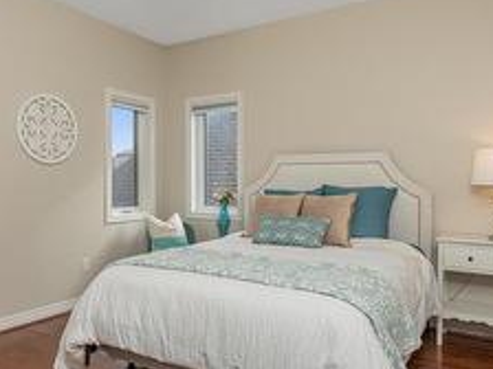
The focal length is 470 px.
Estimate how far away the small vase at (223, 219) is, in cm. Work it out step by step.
Edge pixels: (222, 202), (222, 236)
Physical size ~ 32.8 cm
Size in the image = 236 - 202 = 34 px
Depth = focal length * physical size / size in the image = 470 * 32.8 / 34 = 453.4 cm
